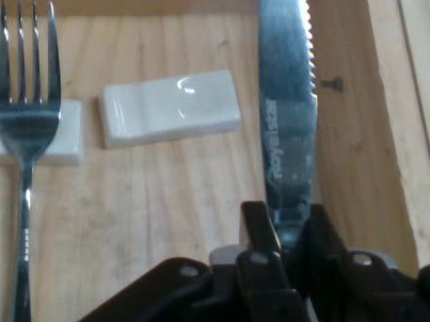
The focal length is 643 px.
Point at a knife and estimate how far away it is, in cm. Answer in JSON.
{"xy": [286, 83], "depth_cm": 17.1}
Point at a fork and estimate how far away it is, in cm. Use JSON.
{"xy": [29, 157], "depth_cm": 33.2}
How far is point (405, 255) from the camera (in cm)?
26.9
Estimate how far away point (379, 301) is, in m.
0.117
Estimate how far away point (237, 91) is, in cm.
37.4
